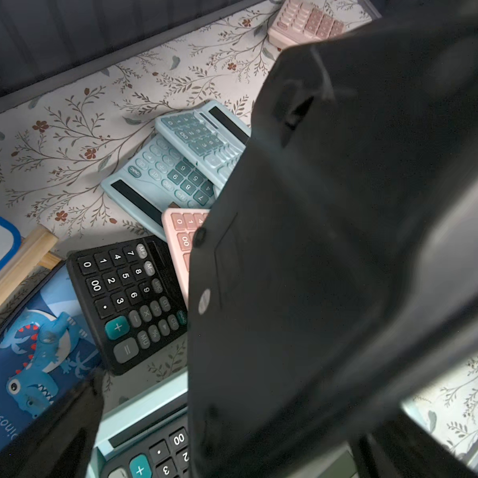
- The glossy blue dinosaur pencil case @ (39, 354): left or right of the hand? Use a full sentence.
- To line up with the glossy blue dinosaur pencil case @ (39, 354), the gripper must shift left.
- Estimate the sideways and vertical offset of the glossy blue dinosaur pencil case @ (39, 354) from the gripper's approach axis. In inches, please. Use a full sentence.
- The in-plane displacement from the gripper axis to the glossy blue dinosaur pencil case @ (39, 354) amounts to 7.1 in to the left and 5.2 in down.
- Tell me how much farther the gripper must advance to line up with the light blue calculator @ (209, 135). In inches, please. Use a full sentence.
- Looking down the gripper's axis, the fingertips are behind the light blue calculator @ (209, 135) by 12.2 in.
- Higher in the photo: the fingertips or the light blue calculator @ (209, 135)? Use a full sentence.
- The light blue calculator @ (209, 135) is higher in the photo.
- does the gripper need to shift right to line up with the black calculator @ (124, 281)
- nope
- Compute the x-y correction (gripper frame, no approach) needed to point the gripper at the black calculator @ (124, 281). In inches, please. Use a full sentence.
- Aligning the claw with the black calculator @ (124, 281) in the gripper's frame takes 3.9 in to the left and 3.0 in down.
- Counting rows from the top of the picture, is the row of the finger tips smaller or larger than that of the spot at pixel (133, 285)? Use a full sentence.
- The row number is larger for the finger tips.
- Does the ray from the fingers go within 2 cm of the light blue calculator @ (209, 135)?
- nope
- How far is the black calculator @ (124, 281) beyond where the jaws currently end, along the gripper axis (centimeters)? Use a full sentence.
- In the pointing direction, the distance still to close between the jaws and the black calculator @ (124, 281) is 17.0 cm.
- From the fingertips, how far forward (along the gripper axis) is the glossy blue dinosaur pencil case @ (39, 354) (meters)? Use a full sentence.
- Ignoring sideways offset, the glossy blue dinosaur pencil case @ (39, 354) is ahead of the fingertips along the gripper's pointing direction by 0.131 m.
